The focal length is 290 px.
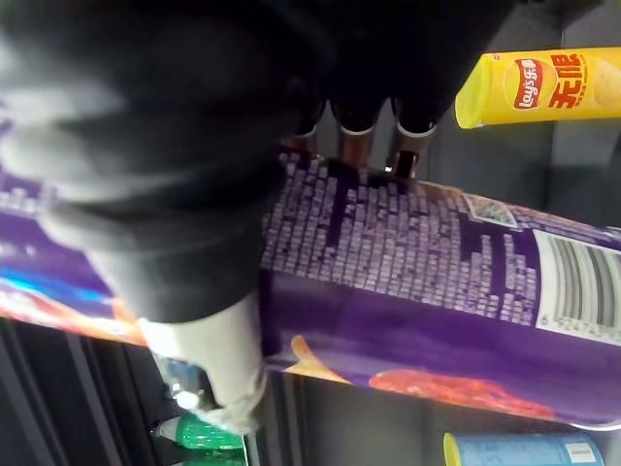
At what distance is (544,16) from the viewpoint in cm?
39.5

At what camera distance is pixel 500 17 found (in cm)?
6.3

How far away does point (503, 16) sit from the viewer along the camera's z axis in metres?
0.063

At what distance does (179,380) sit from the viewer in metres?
0.073

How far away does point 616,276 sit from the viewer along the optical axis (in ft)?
0.305

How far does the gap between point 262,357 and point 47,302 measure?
0.064m

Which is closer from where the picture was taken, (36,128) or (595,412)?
(36,128)

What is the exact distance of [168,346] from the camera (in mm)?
67

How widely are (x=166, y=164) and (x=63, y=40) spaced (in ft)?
0.058

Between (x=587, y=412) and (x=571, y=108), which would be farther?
(x=571, y=108)

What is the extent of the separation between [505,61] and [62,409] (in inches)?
31.06

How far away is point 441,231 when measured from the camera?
3.54 inches

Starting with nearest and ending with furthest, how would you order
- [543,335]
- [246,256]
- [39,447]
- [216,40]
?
[216,40], [246,256], [543,335], [39,447]

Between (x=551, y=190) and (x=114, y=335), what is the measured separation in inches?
23.26

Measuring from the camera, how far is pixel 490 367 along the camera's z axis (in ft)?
0.275

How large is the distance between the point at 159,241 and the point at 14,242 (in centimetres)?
5.9

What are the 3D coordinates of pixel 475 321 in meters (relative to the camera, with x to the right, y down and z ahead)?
(0.049, 0.022, 0.084)

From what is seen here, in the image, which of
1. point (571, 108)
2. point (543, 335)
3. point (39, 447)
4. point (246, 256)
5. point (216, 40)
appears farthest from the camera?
point (39, 447)

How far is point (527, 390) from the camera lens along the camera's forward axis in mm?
86

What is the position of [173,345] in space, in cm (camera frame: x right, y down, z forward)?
(-3.0, 2.3, 6.7)

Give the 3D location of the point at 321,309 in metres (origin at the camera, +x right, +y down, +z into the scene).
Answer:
(0.005, 0.018, 0.081)
